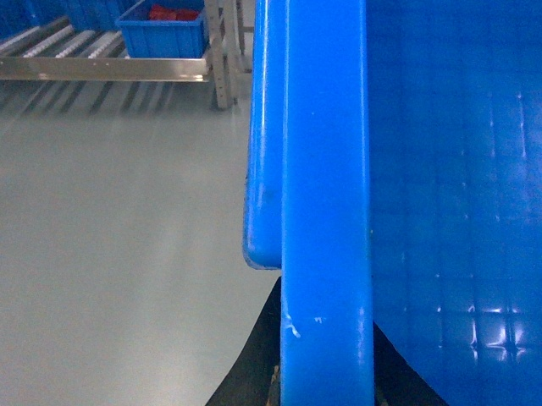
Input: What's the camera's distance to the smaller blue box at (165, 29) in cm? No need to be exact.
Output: 153 cm
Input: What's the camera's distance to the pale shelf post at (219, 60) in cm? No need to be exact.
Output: 172 cm
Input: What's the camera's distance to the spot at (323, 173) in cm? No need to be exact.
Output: 7 cm
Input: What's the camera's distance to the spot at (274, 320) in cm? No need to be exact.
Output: 7 cm
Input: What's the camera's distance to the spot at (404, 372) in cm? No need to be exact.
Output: 6 cm
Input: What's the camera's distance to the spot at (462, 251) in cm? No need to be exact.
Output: 22 cm
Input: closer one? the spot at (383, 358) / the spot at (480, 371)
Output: the spot at (383, 358)
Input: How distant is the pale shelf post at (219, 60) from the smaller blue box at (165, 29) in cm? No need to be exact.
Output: 29 cm
